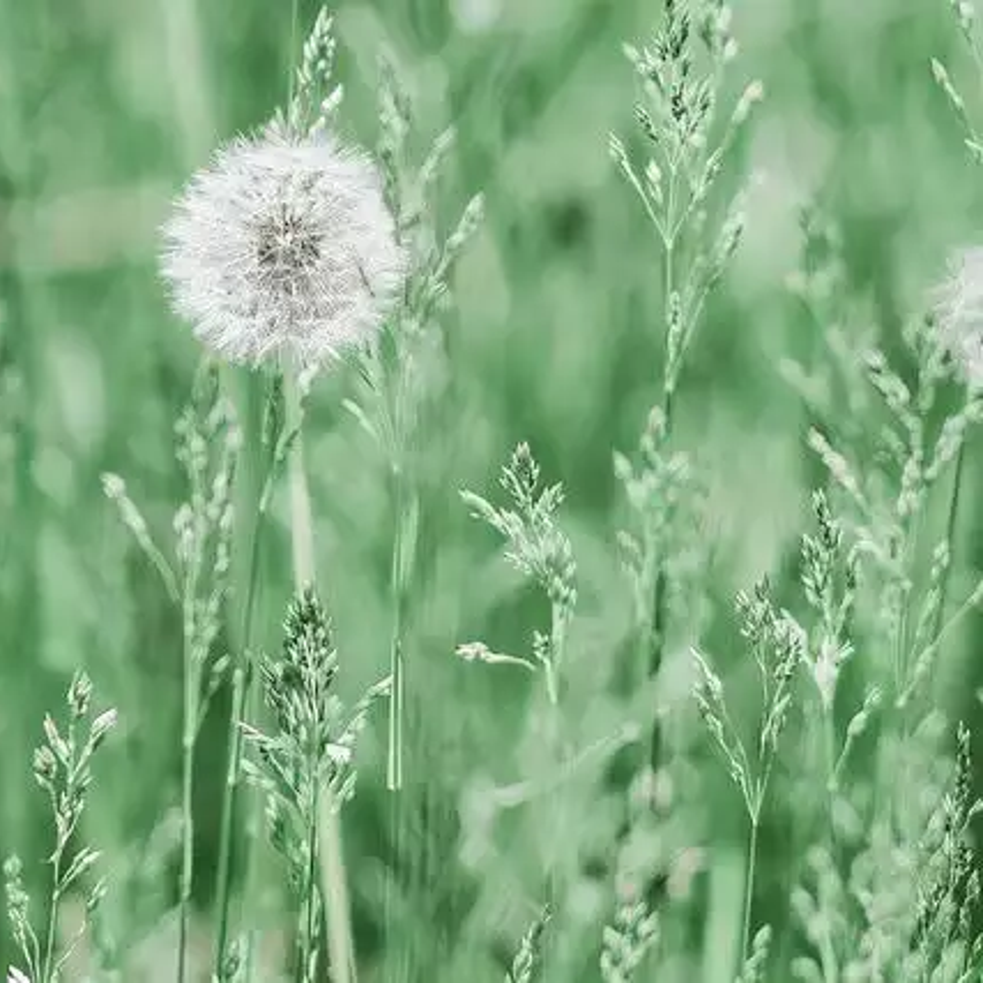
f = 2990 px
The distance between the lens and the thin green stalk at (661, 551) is 546 millimeters.
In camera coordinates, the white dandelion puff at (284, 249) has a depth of 552 millimeters.
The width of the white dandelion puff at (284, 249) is 46 millimeters.
